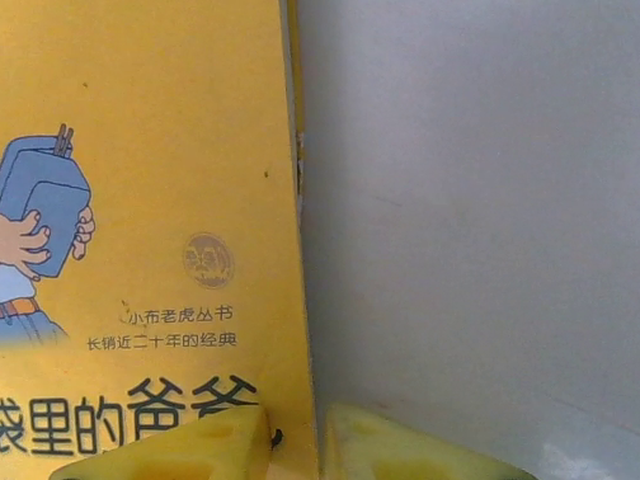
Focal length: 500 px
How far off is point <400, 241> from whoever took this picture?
Looks like 8.2 cm.
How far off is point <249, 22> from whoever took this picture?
Looks like 7.5 cm.
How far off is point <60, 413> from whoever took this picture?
Looks like 9.7 cm.
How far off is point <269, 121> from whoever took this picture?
Looks like 7.8 cm.
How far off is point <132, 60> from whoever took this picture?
Looks like 7.9 cm.
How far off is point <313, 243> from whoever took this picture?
Looks like 8.6 cm.
